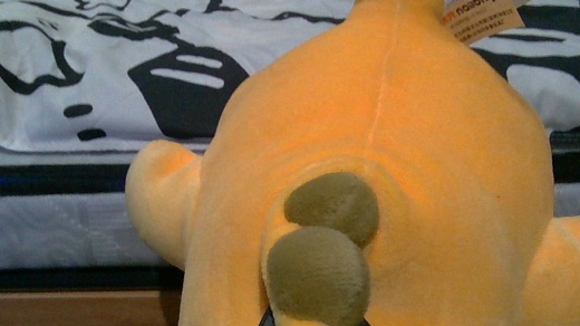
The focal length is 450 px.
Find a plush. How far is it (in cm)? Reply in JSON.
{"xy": [388, 141], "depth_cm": 12.3}
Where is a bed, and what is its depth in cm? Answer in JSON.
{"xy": [78, 64], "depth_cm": 28.2}
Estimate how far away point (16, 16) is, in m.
0.30
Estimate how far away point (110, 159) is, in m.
0.25
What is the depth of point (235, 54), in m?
0.29
